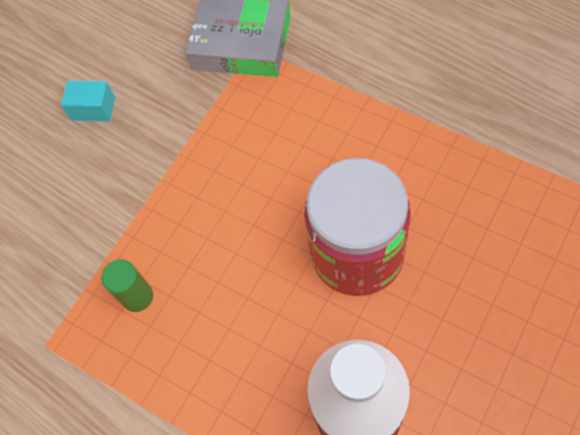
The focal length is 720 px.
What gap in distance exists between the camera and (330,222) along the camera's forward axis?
0.511 m

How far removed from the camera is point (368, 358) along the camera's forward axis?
15.68 inches

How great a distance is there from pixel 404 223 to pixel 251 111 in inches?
8.93

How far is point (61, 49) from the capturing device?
73.4cm

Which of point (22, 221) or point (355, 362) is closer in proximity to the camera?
point (355, 362)

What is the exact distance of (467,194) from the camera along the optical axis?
626mm

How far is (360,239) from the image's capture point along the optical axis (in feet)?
1.653

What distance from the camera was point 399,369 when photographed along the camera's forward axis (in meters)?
0.440

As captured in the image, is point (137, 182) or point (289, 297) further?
point (137, 182)

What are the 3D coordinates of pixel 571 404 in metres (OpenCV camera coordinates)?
(0.214, 0.143, 0.546)

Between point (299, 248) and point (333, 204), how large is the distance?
0.110 m

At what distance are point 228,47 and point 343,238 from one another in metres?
0.266

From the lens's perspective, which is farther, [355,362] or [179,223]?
[179,223]

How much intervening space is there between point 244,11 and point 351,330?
0.327m

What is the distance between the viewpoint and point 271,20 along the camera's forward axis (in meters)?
0.689

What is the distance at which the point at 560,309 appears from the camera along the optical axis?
1.893 feet

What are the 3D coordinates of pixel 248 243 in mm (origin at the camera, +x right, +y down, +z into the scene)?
(-36, 23, 625)

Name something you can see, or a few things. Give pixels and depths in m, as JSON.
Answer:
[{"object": "jar", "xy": [357, 225], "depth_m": 0.508}, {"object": "bottle", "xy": [358, 396], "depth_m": 0.390}, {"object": "box", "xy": [238, 34], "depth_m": 0.685}, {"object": "block", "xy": [88, 100], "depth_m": 0.669}]
